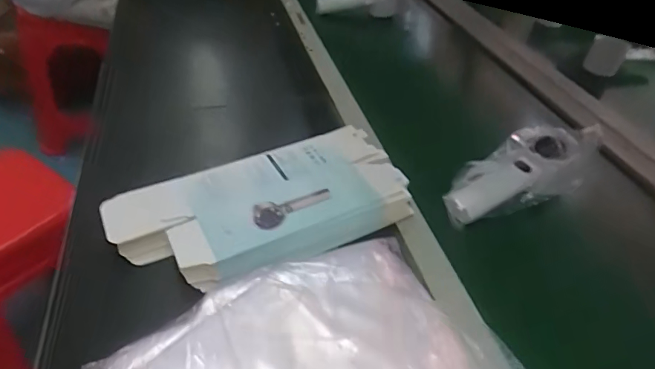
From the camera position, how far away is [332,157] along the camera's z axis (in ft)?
1.491

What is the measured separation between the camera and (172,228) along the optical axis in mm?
385

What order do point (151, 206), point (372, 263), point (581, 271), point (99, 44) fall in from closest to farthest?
point (372, 263), point (151, 206), point (581, 271), point (99, 44)

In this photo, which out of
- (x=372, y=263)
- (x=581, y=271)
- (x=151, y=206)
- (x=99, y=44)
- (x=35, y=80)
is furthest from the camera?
(x=35, y=80)

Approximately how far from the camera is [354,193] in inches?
16.75

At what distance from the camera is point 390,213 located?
0.429 m

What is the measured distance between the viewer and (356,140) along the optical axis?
488 millimetres

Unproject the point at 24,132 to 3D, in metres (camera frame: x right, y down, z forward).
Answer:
(-0.956, -0.163, 1.388)

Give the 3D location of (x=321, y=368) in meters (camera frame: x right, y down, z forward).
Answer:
(-0.004, 0.120, 0.287)

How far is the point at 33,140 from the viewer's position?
1.383 metres

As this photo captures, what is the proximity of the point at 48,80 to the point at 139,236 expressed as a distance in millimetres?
1143

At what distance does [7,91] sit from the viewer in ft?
4.542

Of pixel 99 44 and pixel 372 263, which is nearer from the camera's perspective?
pixel 372 263

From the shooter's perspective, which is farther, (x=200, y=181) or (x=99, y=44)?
(x=99, y=44)

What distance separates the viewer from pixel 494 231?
26.47 inches

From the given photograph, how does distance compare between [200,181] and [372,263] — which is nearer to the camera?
[372,263]

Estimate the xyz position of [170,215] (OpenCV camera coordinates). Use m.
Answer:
(-0.139, 0.027, 0.389)

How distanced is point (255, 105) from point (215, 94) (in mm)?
158

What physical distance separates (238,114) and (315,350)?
824 millimetres

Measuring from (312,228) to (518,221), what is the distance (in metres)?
0.404

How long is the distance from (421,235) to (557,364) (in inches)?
20.83

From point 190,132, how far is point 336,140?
2.712 ft

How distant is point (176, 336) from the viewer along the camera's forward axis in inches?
12.39
